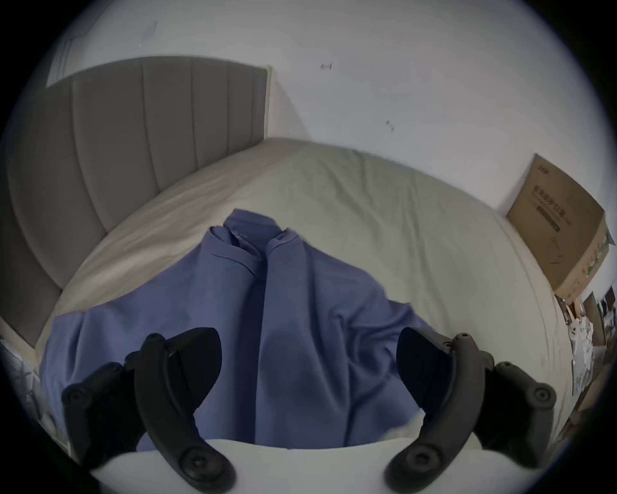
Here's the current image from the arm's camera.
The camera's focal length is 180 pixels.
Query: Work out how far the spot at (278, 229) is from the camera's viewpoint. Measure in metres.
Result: 0.229m
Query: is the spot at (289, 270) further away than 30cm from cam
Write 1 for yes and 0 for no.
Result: 0
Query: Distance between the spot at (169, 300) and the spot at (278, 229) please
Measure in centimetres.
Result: 15.6cm
